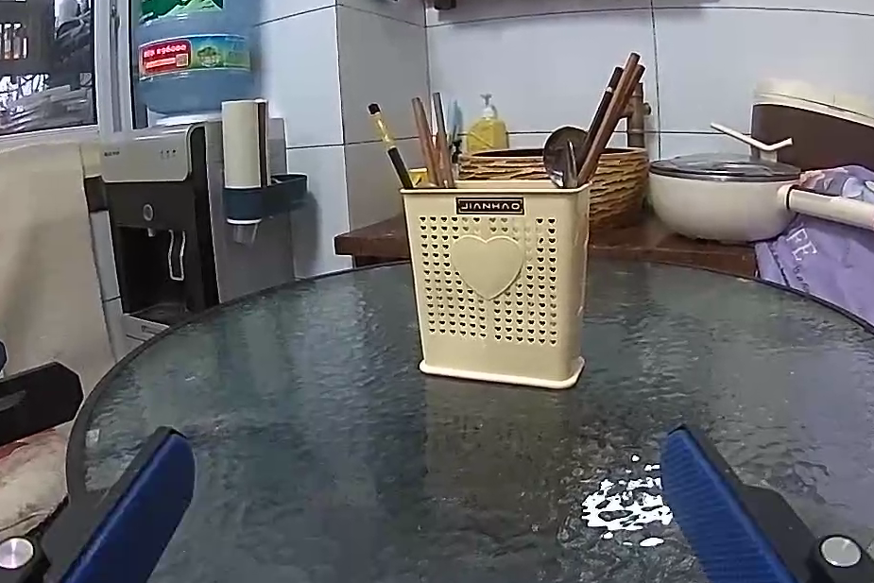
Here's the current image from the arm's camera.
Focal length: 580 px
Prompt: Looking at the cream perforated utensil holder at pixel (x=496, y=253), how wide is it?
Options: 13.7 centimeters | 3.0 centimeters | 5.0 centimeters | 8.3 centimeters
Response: 13.7 centimeters

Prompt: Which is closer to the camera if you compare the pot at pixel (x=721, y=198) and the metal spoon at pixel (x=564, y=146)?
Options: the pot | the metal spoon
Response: the metal spoon

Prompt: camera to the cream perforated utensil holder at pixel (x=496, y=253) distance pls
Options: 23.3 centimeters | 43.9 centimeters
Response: 43.9 centimeters

